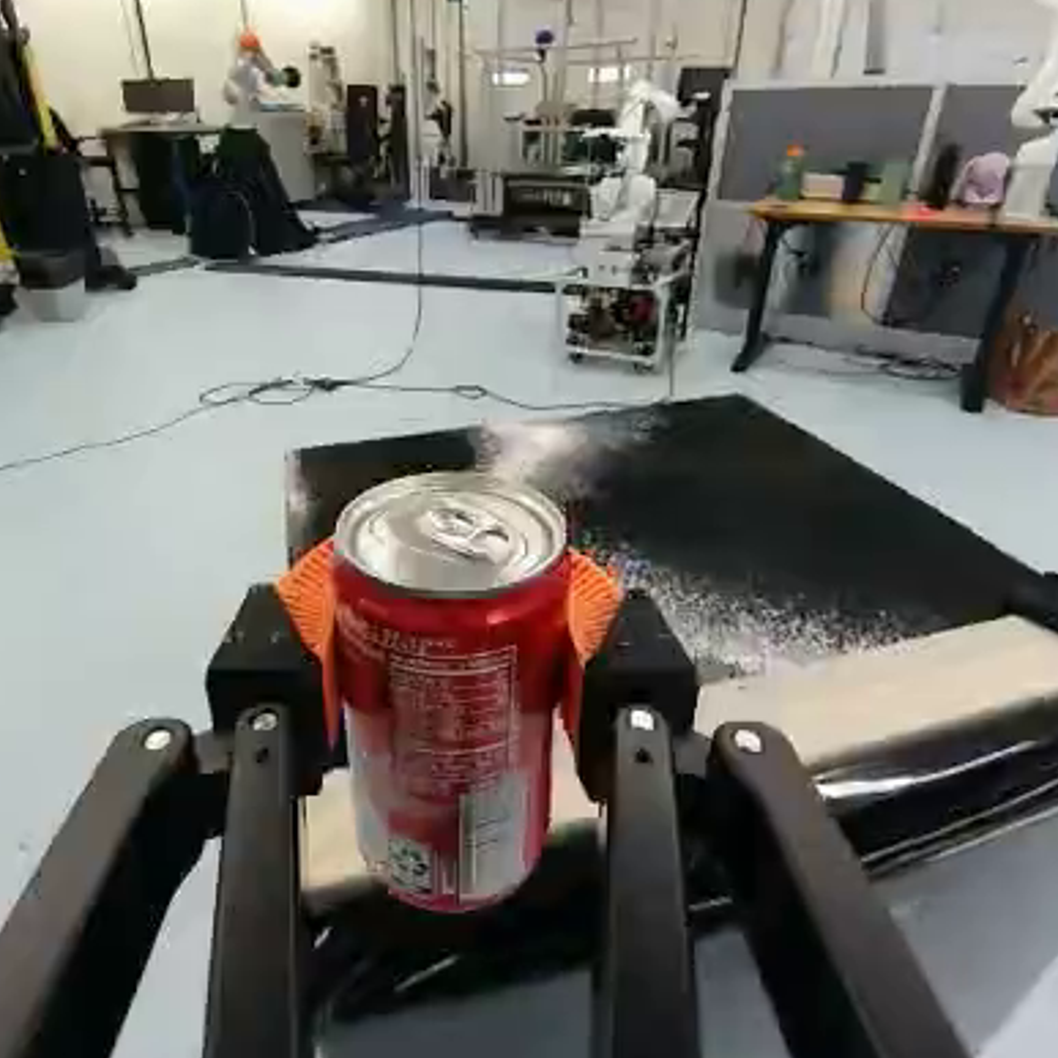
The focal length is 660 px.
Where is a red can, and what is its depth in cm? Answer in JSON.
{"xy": [446, 725], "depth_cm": 14.7}
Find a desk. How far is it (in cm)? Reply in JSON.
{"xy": [898, 220], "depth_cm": 259.5}
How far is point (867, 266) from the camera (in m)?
3.199
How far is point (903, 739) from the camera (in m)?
0.311
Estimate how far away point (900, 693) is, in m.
0.333
